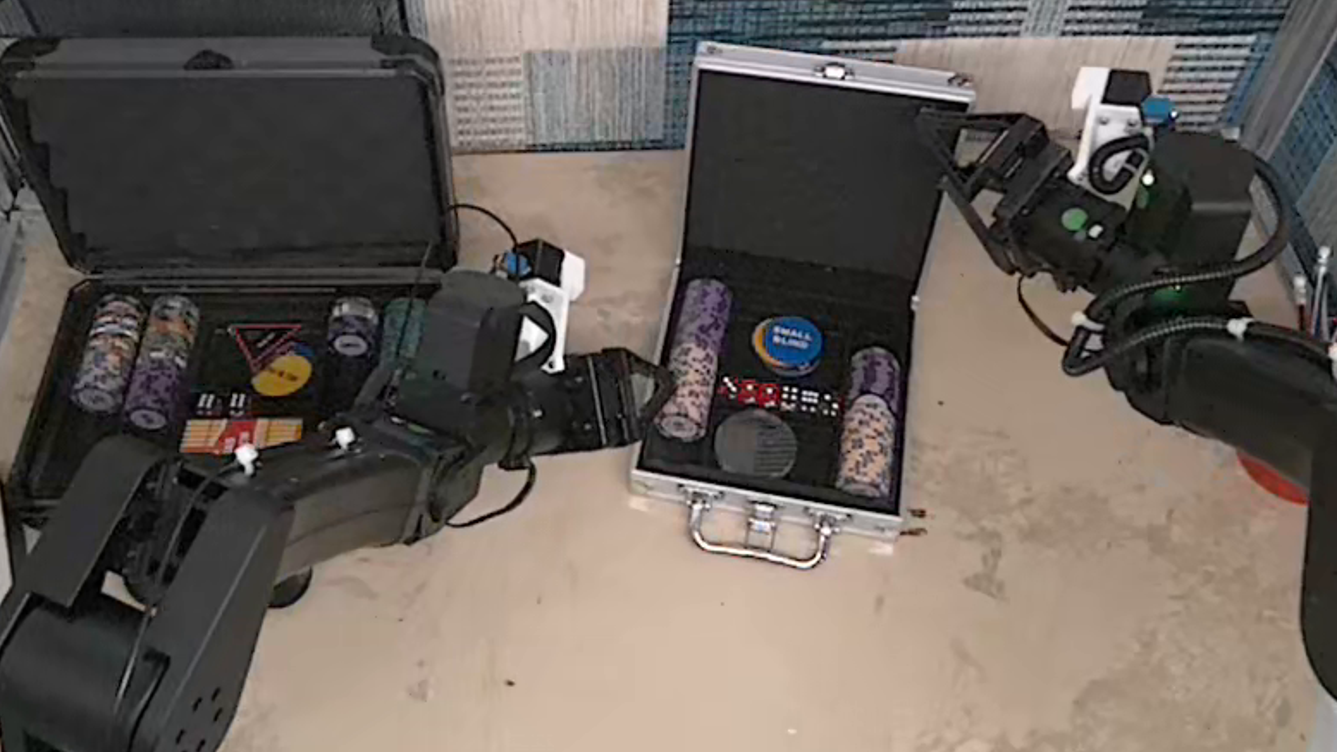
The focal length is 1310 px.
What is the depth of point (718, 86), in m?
0.971
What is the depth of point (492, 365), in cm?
79.9
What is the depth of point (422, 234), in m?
1.052
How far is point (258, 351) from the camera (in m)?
1.073
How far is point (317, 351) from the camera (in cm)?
106.7
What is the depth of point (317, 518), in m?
0.618
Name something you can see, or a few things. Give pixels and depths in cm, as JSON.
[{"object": "red dice row", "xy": [735, 388], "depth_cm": 104.1}, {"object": "purple mixed chip stack", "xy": [155, 386], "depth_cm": 102.1}, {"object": "small purple chip stack", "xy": [351, 329], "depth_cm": 105.8}, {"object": "blue orange chip stack", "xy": [98, 384], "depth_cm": 102.2}]
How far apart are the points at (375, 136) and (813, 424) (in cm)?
40.5
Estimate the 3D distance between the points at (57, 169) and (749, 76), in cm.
53.2
